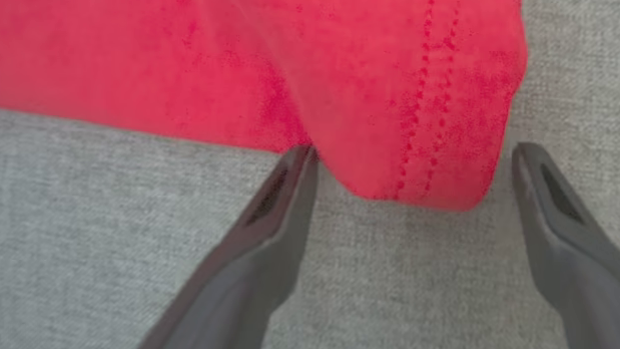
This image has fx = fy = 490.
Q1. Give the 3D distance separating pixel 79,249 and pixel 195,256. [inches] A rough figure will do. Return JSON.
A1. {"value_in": 1}

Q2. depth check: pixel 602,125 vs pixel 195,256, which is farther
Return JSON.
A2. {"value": "pixel 195,256"}

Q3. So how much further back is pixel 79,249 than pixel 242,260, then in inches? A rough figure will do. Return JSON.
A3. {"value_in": 2}

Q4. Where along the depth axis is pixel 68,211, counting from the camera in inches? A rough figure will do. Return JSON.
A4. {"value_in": 5}

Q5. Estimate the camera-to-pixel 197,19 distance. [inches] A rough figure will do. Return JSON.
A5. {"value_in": 5}

